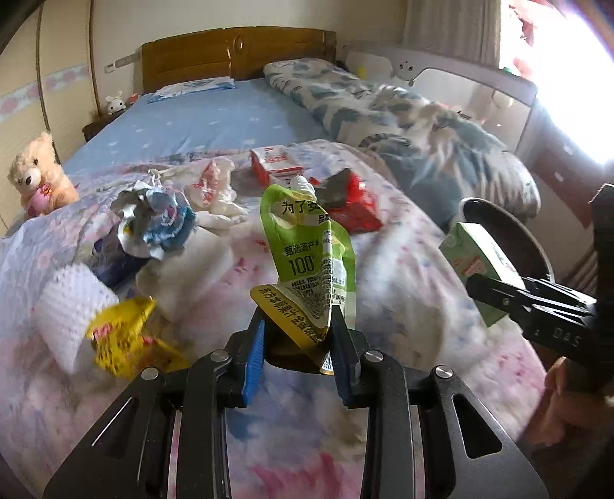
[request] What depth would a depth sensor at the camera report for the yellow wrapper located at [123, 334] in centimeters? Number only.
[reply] 11.3
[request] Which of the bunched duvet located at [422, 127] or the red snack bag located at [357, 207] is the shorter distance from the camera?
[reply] red snack bag
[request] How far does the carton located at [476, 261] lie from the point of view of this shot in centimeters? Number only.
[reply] 14.2
